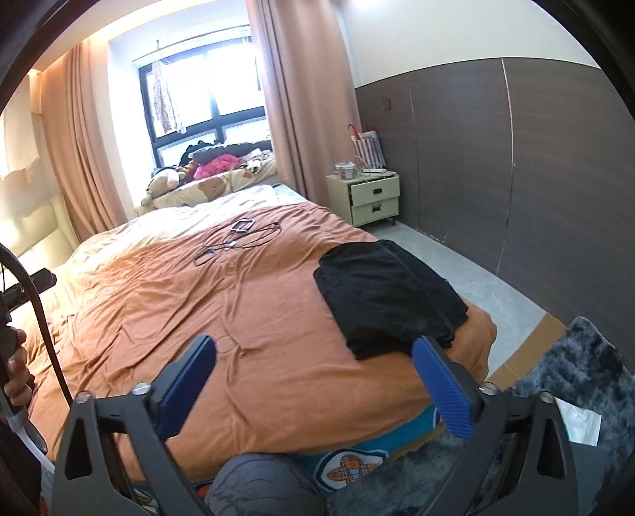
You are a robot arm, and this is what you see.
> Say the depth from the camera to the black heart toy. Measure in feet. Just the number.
Not in the image.
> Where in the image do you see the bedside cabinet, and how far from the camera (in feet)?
column 371, row 194, 5.1 feet
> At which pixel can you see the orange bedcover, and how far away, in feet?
column 199, row 309, 2.0 feet
